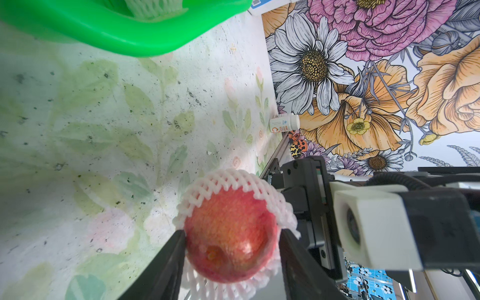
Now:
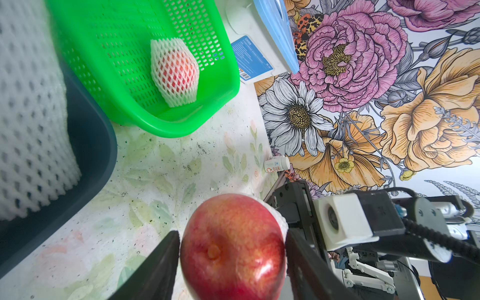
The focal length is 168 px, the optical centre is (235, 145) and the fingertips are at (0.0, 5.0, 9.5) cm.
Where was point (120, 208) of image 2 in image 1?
[54, 190]
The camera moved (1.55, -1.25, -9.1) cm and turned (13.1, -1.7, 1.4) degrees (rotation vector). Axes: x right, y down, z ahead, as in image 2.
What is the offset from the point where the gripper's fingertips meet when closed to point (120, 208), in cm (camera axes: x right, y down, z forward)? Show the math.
Match in image 1: (54, 190)
Lens distortion: small
Without the rotation = (54, 190) rotated by (-13.1, 1.7, -1.4) degrees = (50, 237)
Parallax in x = 50 - 120 = -70 px
Pixels from centre = 50 - 235 = -185 px
Depth = (focal length · move right - pixels from centre · move ahead) / parallax = (168 · 1.55 - (-185) · (-9.1)) / (-70) = (260.4 - 1683.5) / (-70) = -1423.1 / (-70) = 20.3 cm
Right of the camera ≈ -13.8 cm
Down from the camera ≈ 7.2 cm
Offset = (right, down, depth) - fingertips = (-13.8, 7.2, 20.3) - (0.0, 5.0, 9.5) = (-13.8, 2.2, 10.8) cm
Between the fingers? no
